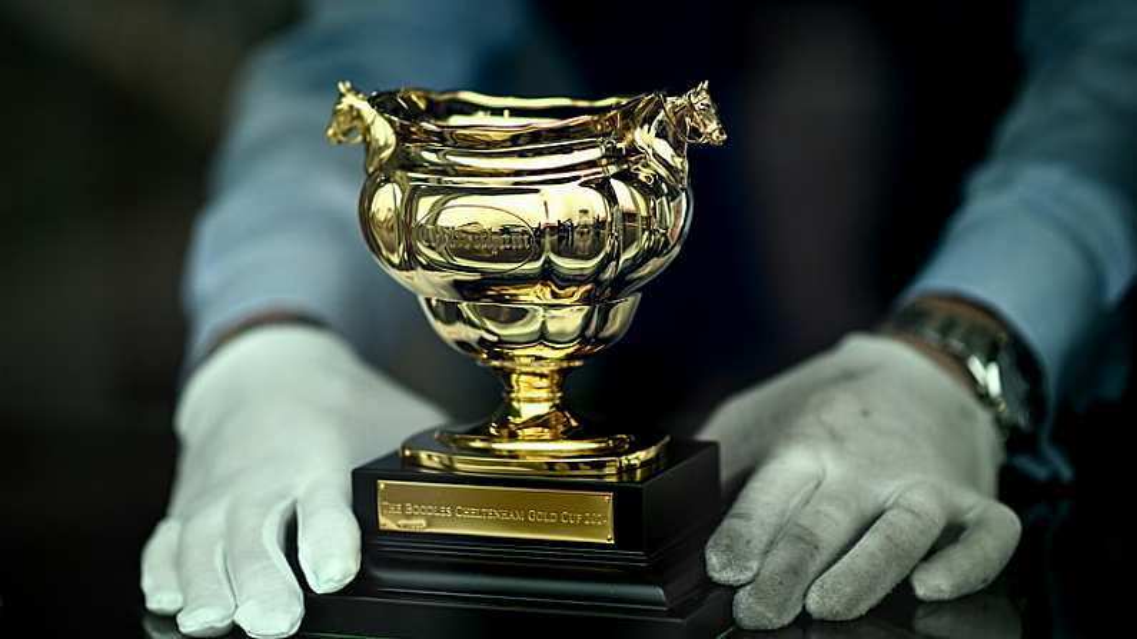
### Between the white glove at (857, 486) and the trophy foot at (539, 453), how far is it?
Approx. 125 mm

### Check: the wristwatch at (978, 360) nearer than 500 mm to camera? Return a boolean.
False

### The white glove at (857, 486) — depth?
Approx. 949 mm

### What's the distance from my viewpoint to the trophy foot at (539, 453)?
Approx. 912 mm

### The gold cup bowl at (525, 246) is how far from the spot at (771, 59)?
Approx. 444 mm

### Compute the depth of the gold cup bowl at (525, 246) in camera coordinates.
Approx. 882 mm

